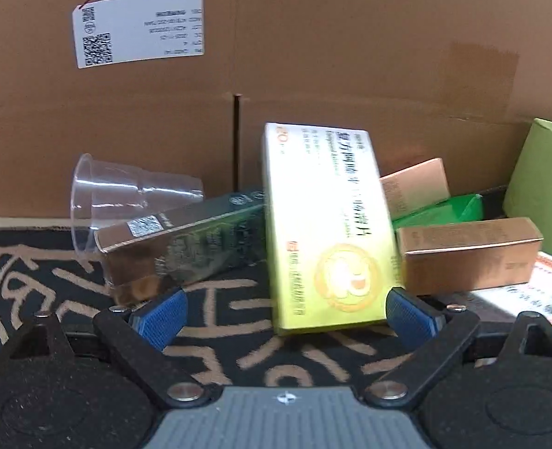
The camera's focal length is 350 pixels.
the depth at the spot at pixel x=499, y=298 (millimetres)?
Roughly 146 millimetres
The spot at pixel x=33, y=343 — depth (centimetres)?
Roughly 8 centimetres
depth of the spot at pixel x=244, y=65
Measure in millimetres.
Roughly 181 millimetres
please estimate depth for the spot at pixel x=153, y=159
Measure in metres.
Roughly 0.21 metres
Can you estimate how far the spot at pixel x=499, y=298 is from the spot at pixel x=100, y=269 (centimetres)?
Roughly 22 centimetres
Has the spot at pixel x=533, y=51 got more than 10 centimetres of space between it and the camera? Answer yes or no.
Yes
